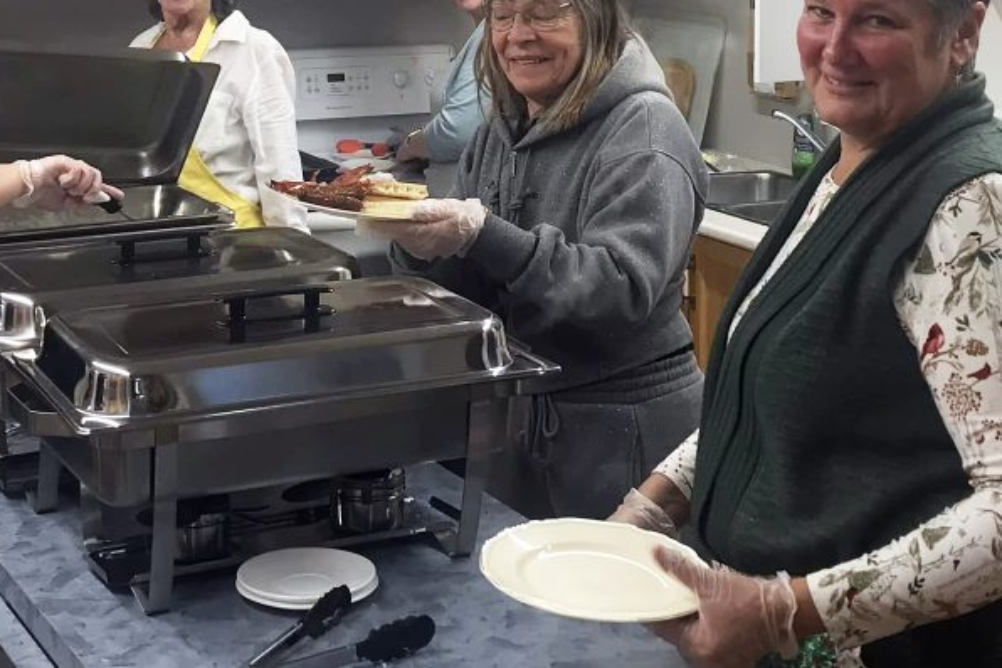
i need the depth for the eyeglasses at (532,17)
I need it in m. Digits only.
3.04

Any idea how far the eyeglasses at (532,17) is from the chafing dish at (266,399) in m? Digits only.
0.80

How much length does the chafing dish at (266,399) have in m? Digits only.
0.61

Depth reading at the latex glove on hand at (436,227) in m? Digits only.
2.93

